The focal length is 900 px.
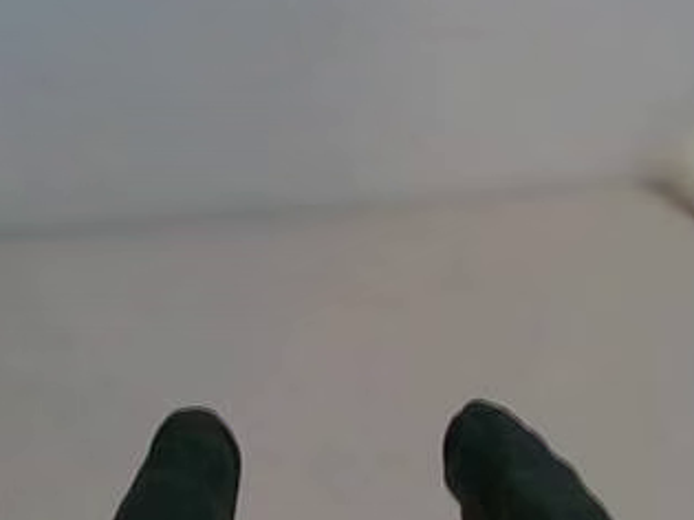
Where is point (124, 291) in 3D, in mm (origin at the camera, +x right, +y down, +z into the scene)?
(-222, 32, 882)

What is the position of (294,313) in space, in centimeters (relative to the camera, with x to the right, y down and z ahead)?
(-5.1, 5.2, 85.5)

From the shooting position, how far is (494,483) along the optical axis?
3.56 inches

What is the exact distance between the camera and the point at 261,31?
3.091 ft

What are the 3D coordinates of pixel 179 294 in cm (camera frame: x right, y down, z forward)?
(-16.6, 3.4, 87.9)

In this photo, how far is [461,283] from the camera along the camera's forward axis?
913 mm

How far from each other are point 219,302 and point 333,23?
12.62 inches

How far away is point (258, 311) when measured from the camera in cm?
85.8

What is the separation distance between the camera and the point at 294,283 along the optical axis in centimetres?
90.3

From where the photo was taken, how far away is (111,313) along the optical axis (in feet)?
2.792

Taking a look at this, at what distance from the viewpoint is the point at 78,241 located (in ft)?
3.191

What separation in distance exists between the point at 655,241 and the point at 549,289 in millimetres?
171

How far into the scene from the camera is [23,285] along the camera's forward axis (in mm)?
891

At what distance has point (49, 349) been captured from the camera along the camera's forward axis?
0.803 meters

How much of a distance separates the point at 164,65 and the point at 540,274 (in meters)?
0.442
